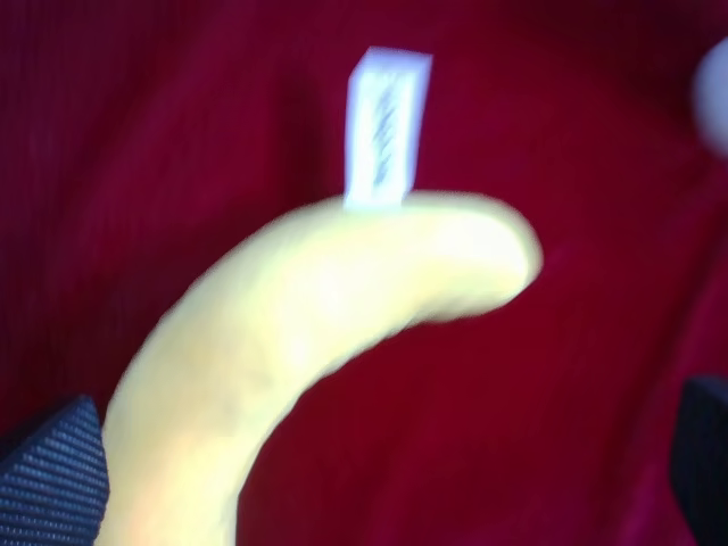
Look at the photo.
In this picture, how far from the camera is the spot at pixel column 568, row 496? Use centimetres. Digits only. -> 28.7
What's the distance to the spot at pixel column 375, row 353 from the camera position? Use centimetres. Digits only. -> 26.3
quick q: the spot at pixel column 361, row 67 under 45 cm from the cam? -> yes
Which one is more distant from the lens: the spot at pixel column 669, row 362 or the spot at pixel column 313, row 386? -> spot at pixel column 669, row 362
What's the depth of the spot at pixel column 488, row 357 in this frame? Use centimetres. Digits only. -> 28.0
